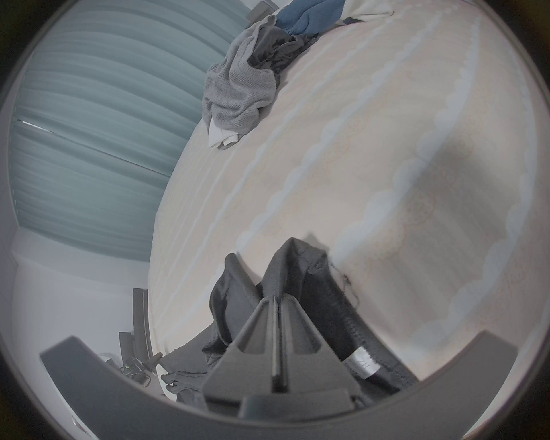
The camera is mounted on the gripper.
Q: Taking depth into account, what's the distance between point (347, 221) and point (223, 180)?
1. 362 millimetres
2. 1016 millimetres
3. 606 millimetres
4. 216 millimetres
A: 4
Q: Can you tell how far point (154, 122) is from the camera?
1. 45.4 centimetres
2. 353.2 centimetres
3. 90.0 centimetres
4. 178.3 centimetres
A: 3
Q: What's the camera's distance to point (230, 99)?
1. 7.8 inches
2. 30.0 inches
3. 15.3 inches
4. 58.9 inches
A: 1
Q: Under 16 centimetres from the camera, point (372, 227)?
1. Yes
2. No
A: 1
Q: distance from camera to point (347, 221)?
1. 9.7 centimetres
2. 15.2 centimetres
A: 1
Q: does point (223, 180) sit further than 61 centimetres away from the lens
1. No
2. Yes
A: 1
